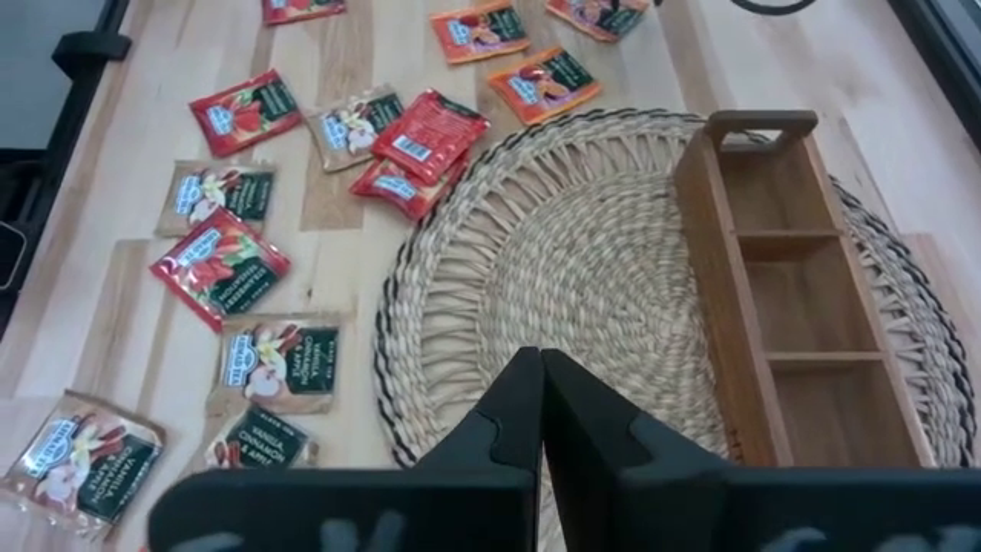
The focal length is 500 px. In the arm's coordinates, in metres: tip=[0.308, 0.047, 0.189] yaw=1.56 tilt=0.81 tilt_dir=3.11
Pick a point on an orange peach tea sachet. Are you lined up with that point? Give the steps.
Orange peach tea sachet: at (546, 85)
Where the gripper would land if it went straight down: (504, 463)
Error right in the image ≈ 0.037 m
Error up in the image ≈ 0.300 m
Image right, in the arm's axes = (cos(yaw), sin(yaw)) = (cos(1.56), sin(1.56)) = (0.011, 1.000)
Image up, in the arm's axes = (-sin(yaw), cos(yaw)) = (-1.000, 0.011)
Move = error right × image right + error up × image up = 0.037 × (0.011, 1.000) + 0.300 × (-1.000, 0.011) = (-0.300, 0.040) m
Target = tip + move = (0.308, 0.047) + (-0.300, 0.040) = (0.008, 0.087) m
Distance to move = √((-0.300)² + 0.040²) = 0.303 m
Lined up (within 0.02 m)? 0.303 ≥ 0.02, so no
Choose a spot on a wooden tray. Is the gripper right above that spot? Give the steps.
Wooden tray: at (816, 404)
Where the gripper would land if it went straight down: (504, 463)
Error right in the image ≈ 0.189 m
Error up in the image ≈ 0.033 m
Image right, in the arm's axes = (cos(yaw), sin(yaw)) = (cos(1.56), sin(1.56)) = (0.011, 1.000)
Image up, in the arm's axes = (-sin(yaw), cos(yaw)) = (-1.000, 0.011)
Move = error right × image right + error up × image up = 0.189 × (0.011, 1.000) + 0.033 × (-1.000, 0.011) = (-0.031, 0.189) m
Target = tip + move = (0.308, 0.047) + (-0.031, 0.189) = (0.277, 0.236) m
Distance to move = √((-0.031)² + 0.189²) = 0.192 m
Lined up (within 0.02 m)? 0.192 ≥ 0.02, so no
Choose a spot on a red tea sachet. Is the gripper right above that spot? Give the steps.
Red tea sachet: at (250, 112)
Where the gripper would land if it went straight down: (504, 463)
Error right in the image ≈ -0.204 m
Error up in the image ≈ 0.264 m
Image right, in the arm's axes = (cos(yaw), sin(yaw)) = (cos(1.56), sin(1.56)) = (0.011, 1.000)
Image up, in the arm's axes = (-sin(yaw), cos(yaw)) = (-1.000, 0.011)
Move = error right × image right + error up × image up = -0.204 × (0.011, 1.000) + 0.264 × (-1.000, 0.011) = (-0.266, -0.201) m
Target = tip + move = (0.308, 0.047) + (-0.266, -0.201) = (0.042, -0.154) m
Distance to move = √((-0.266)² + (-0.201)²) = 0.333 m
Lined up (within 0.02 m)? 0.333 ≥ 0.02, so no
